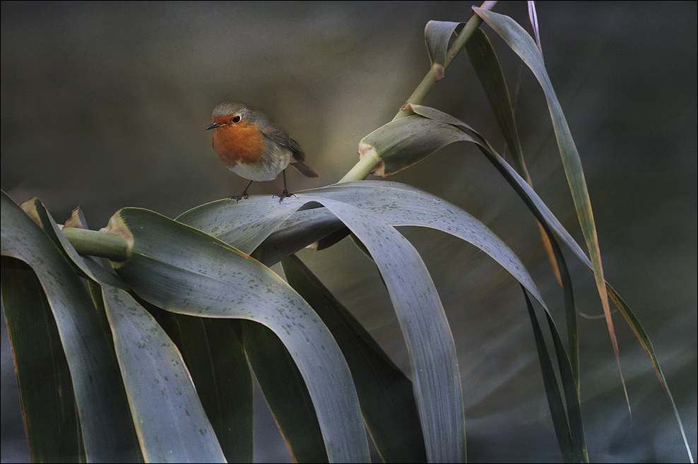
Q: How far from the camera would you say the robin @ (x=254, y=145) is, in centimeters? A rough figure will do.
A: 51cm
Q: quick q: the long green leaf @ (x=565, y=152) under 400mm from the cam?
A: No
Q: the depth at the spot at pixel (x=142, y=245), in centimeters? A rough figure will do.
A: 43cm
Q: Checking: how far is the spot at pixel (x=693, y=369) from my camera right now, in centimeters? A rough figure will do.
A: 70cm
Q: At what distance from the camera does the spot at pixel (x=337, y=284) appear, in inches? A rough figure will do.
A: 23in
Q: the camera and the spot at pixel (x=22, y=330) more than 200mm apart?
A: Yes
